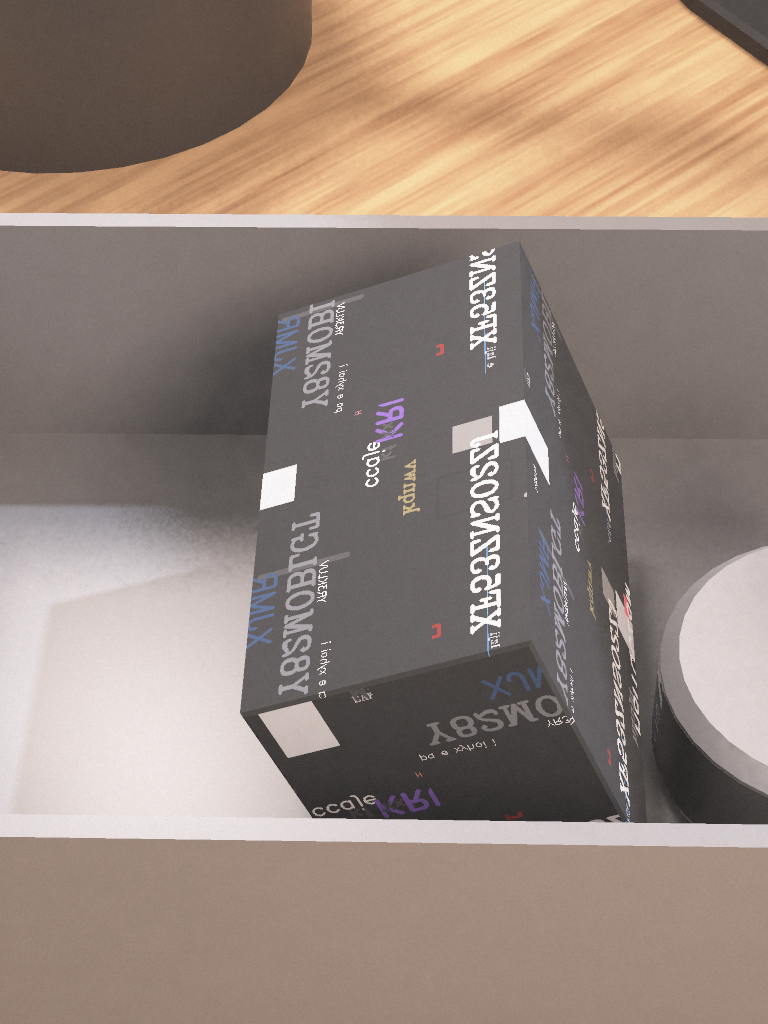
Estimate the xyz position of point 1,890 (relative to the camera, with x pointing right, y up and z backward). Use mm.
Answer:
(-76, -75, -429)

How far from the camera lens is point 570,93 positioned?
0.730m

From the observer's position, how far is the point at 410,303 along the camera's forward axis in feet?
1.678

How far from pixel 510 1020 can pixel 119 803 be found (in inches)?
4.42

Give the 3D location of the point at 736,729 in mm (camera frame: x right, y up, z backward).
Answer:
(78, -48, -481)

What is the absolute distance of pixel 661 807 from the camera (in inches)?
20.06

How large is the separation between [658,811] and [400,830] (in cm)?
11.1

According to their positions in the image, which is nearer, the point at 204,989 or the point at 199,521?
the point at 204,989

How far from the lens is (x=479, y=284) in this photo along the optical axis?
1.660 ft

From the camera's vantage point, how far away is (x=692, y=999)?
0.449 m

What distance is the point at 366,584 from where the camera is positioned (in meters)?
0.450

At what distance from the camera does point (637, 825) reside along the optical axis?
416 millimetres

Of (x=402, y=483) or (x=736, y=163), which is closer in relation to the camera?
(x=402, y=483)

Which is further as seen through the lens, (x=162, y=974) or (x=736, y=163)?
(x=736, y=163)

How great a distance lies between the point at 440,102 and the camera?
727 millimetres

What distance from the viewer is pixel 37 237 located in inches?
21.99

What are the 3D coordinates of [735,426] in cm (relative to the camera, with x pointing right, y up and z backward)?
(9.7, 2.4, -59.8)

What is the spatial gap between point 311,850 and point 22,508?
0.199m

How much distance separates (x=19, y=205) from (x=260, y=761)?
0.806 feet

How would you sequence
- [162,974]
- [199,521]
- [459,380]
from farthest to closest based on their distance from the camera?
[199,521], [459,380], [162,974]

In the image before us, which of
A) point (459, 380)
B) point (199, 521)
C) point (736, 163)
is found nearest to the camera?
point (459, 380)

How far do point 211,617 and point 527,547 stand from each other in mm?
139

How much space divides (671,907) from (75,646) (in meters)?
0.187
